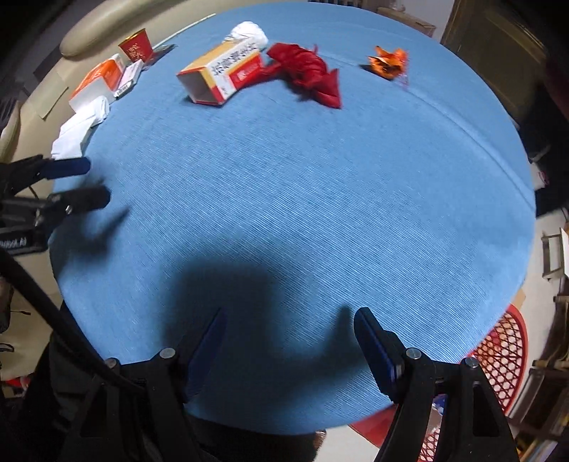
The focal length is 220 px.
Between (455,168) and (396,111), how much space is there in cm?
8.2

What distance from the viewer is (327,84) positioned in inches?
6.27

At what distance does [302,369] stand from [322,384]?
17 millimetres

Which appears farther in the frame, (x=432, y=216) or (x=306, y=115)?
(x=306, y=115)

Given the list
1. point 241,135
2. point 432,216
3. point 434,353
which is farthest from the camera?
point 241,135

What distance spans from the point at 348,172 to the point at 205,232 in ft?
0.378

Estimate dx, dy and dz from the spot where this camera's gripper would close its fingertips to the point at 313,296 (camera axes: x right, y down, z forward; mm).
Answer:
(15, -7, 6)

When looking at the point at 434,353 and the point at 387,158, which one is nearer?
the point at 434,353

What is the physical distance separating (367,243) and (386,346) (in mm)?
79

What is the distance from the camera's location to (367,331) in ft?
0.303

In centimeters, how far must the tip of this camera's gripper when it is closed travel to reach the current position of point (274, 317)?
1.2

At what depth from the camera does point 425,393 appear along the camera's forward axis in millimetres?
49

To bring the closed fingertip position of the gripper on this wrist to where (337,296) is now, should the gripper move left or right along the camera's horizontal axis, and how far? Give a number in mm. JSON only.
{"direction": "right", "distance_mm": 31}

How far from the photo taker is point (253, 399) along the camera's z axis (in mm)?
121

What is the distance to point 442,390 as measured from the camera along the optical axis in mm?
56

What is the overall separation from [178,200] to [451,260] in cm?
22.1

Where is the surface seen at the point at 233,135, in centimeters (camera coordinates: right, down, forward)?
(-4.8, -10.1, 17.0)

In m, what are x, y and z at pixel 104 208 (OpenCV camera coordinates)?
(-0.189, -0.043, 0.163)

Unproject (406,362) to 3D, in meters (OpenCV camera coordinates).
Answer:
(0.047, 0.044, 0.068)

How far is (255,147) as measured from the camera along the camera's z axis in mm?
165

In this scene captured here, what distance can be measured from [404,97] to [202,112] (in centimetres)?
22.2

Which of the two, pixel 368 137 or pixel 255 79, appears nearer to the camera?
pixel 368 137

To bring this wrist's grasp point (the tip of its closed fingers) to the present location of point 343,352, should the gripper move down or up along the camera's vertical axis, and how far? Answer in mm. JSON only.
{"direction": "down", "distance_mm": 29}

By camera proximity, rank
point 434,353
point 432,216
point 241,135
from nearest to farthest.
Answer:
point 434,353, point 432,216, point 241,135

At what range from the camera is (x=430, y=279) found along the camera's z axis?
0.132 meters

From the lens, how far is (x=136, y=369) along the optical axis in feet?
0.198

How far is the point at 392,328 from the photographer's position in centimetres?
12.7
